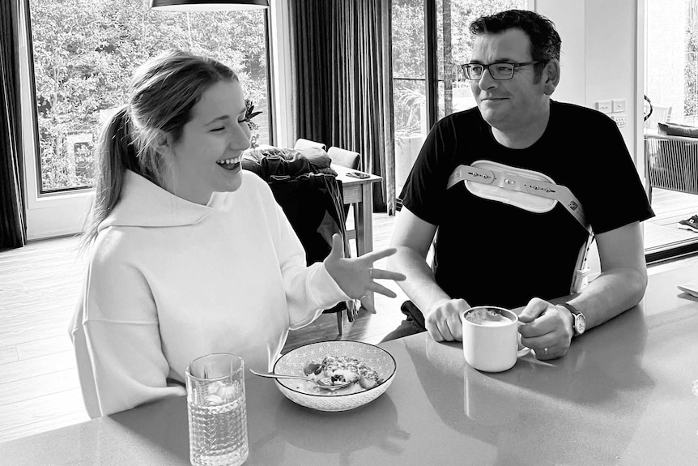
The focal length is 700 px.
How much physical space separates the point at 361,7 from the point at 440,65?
3.43 feet

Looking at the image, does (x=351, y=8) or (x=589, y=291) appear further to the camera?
(x=351, y=8)

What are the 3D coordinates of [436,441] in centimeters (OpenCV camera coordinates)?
(13, 30, 102)

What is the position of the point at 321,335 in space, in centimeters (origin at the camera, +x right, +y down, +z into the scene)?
(-15, 53, 365)

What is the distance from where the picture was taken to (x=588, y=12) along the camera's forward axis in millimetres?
3758

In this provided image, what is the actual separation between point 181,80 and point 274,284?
0.47 m

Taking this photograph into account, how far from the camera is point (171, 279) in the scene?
134 centimetres

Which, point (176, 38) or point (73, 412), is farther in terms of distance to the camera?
point (176, 38)

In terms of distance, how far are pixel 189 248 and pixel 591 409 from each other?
2.62 feet

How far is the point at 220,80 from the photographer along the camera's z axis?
54.7 inches

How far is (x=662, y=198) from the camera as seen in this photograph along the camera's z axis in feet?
18.2

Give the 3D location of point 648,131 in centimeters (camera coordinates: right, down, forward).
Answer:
(218, -74, 508)

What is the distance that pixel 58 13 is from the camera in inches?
236

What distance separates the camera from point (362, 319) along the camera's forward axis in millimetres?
3852

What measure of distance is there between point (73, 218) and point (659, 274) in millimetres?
5429

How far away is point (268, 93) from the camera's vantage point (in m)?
7.10

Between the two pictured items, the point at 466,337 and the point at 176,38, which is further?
the point at 176,38

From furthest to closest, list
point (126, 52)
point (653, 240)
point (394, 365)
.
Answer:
1. point (126, 52)
2. point (653, 240)
3. point (394, 365)

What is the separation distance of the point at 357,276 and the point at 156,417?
48 centimetres

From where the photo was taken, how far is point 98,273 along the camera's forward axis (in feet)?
4.24

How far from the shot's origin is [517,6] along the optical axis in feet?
15.7

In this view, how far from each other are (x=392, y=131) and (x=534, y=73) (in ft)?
14.5

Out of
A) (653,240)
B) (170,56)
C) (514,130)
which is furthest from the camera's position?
(653,240)
